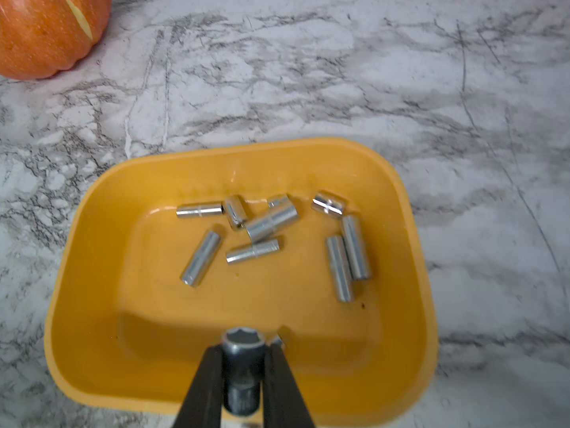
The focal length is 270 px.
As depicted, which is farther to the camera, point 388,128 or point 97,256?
point 388,128

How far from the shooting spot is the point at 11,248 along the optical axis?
252 mm

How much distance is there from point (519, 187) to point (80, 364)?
36.2 cm

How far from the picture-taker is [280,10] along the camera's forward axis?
363 mm

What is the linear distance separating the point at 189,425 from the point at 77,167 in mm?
339

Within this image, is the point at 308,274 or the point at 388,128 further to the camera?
the point at 388,128

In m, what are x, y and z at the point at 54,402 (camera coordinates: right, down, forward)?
(-0.195, 0.150, 0.198)

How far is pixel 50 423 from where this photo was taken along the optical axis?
7.59 inches

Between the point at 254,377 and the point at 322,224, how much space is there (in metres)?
0.166

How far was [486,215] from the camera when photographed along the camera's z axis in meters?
0.243

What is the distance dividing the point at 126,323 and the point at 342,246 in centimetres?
19.6

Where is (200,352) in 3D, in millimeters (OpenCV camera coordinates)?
(-70, 105, 210)

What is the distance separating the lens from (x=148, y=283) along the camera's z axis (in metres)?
0.231

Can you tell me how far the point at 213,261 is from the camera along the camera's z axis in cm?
23.6

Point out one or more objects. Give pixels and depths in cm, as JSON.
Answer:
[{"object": "yellow storage box", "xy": [102, 310], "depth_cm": 20.2}, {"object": "orange pumpkin", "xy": [15, 25], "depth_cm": 27.2}, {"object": "short dark socket", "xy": [244, 344], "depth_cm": 8.6}]

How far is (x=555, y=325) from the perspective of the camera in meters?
0.213

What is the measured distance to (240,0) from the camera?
14.96 inches
